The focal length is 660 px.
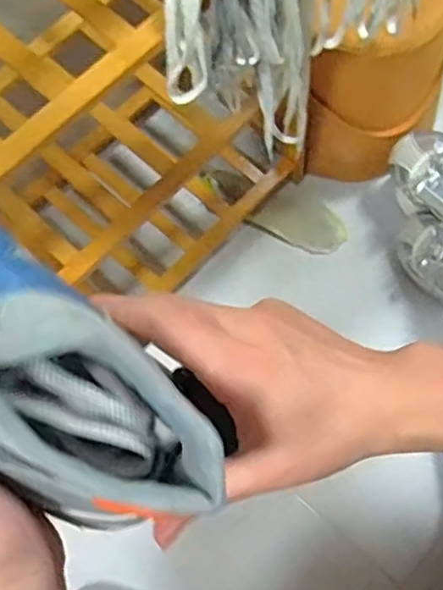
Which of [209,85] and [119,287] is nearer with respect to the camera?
[209,85]

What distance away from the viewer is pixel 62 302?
0.271 m

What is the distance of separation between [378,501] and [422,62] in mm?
559

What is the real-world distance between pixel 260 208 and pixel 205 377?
0.715 meters

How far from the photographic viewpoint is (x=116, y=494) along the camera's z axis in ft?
0.850

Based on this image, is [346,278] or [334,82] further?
[346,278]

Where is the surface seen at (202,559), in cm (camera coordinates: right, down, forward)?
(-2.6, 34.5, 83.3)

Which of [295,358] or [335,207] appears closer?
[295,358]

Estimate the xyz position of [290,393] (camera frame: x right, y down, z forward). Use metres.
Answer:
(0.033, 0.046, 0.304)

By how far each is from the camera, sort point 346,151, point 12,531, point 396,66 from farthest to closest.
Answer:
1. point 346,151
2. point 396,66
3. point 12,531

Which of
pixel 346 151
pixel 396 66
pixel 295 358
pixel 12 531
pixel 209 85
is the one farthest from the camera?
pixel 346 151

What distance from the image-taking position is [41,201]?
3.238 ft

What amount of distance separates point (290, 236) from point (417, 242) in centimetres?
18.4

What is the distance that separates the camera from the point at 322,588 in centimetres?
82.0

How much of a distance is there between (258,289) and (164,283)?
6.25 inches

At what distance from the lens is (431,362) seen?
0.326 m

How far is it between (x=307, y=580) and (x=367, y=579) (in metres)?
0.080

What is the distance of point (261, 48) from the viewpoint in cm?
62.0

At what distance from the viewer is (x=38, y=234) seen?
76.0cm

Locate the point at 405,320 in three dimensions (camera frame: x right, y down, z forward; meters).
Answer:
(0.276, 0.038, 0.965)

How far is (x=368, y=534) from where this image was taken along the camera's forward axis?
83.5cm

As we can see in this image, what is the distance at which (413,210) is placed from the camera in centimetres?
94.4

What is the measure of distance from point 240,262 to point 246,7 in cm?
47.1
